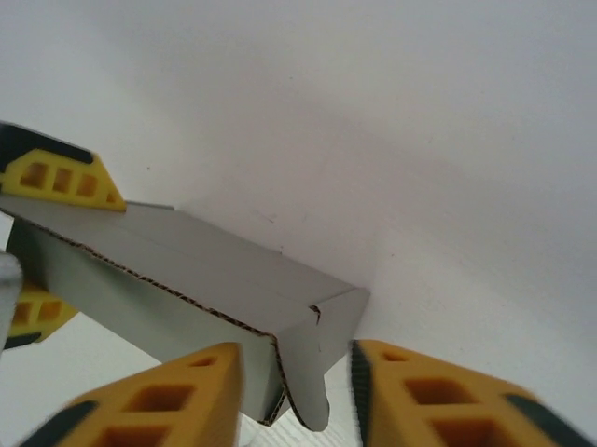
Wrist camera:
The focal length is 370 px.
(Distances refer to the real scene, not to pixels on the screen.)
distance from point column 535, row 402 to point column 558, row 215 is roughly 15.7 cm
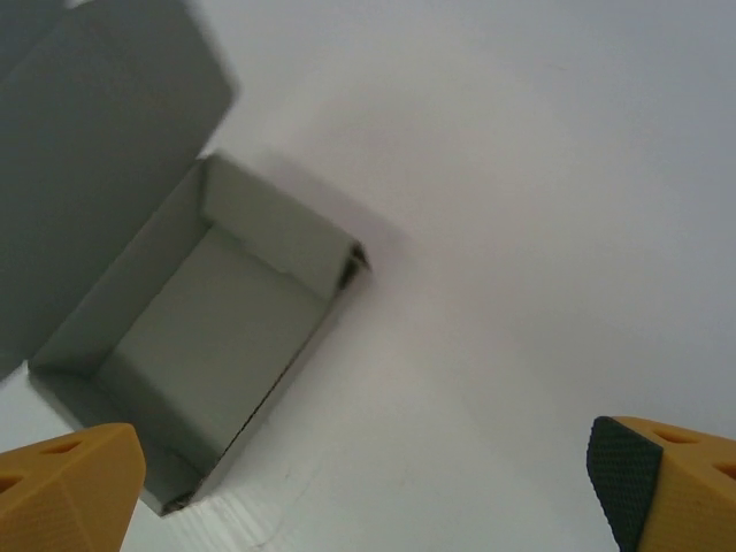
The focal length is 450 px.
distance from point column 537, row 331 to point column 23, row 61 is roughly 24.0 cm
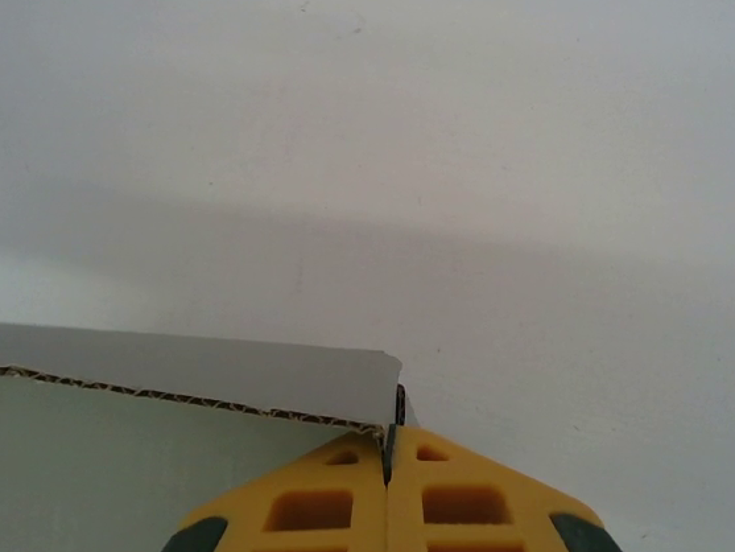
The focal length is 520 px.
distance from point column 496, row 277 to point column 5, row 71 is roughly 29.8 cm
